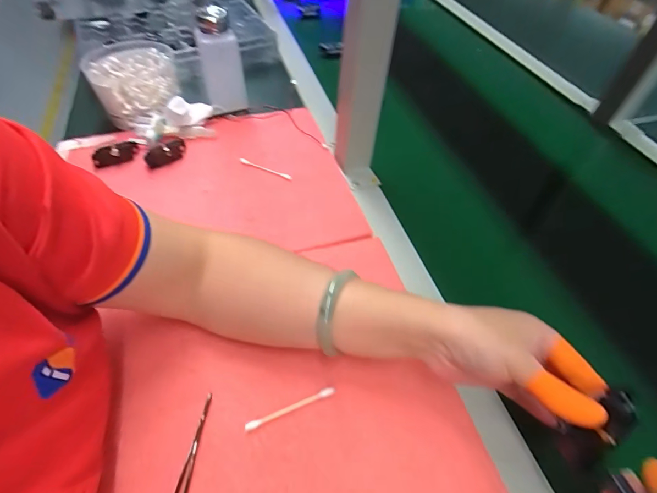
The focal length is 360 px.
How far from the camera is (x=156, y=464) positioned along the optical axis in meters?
0.259

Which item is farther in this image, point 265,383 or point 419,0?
point 419,0

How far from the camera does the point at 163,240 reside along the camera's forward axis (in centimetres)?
28.2

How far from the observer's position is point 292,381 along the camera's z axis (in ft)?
0.980

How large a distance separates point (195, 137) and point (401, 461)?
0.446 meters

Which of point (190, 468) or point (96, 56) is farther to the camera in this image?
point (96, 56)

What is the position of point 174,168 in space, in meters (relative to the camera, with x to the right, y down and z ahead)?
(-0.196, -0.100, 0.461)

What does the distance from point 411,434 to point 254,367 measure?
135 mm

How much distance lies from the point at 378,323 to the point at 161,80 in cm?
45.6

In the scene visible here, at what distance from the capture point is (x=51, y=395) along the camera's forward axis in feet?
0.666

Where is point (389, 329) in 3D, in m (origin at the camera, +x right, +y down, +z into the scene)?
(0.045, 0.062, 0.269)

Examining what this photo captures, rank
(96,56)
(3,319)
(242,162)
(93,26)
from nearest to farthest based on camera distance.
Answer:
(3,319) → (242,162) → (96,56) → (93,26)

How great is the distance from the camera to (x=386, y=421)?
28.3cm

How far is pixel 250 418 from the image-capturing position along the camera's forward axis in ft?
0.922

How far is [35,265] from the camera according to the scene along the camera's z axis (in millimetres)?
194

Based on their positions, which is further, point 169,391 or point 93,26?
point 93,26

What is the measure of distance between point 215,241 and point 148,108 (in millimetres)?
311

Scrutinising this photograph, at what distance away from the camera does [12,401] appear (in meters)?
0.180

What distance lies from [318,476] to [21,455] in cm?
17.7

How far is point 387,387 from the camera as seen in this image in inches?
11.72

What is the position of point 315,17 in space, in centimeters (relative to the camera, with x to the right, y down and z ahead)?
(-2.7, -49.0, 77.5)

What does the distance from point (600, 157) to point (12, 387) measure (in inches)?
30.11

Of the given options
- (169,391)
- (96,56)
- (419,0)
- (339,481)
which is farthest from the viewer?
(419,0)
